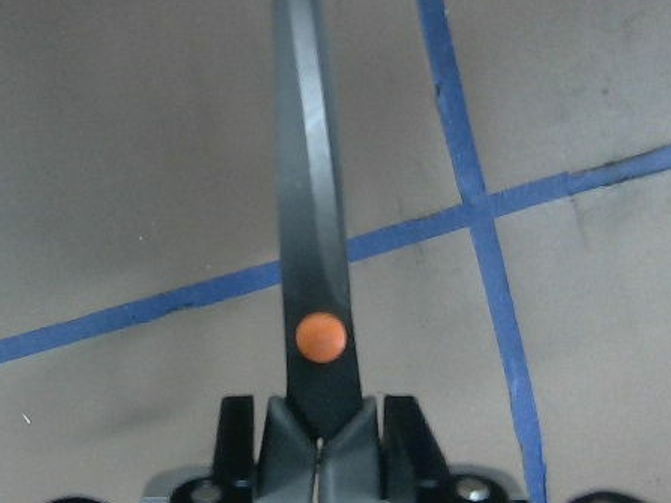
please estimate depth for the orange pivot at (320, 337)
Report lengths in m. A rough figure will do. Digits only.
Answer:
0.14
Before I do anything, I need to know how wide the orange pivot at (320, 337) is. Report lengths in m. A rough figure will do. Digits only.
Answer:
0.01
